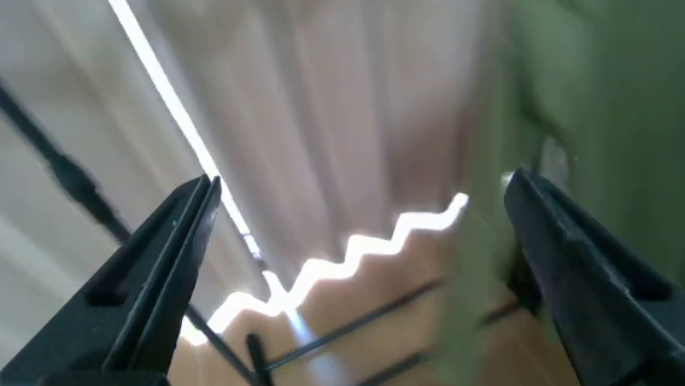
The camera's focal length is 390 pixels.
Say whether point [135, 117] sits closer to the lens than point [427, 228] does. Yes or no?
Yes.

How much farther away does point [350, 279] sit than point [517, 372]? (Unit: cm) No need to be exact. Just the number.
22

Please report the distance between the lens and point [427, 333]. (Unit: cm) No need to be exact. Just the number.
101

Let me know the depth of point [45, 211]. (Unit: cm) No need to be exact. Just the number.
65

